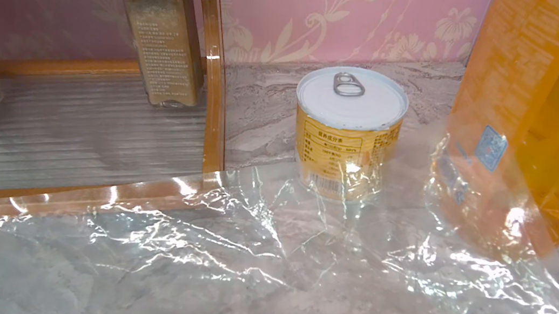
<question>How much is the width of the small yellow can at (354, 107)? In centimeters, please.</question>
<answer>6.8 cm</answer>
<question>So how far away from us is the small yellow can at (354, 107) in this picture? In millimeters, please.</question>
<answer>240 mm</answer>
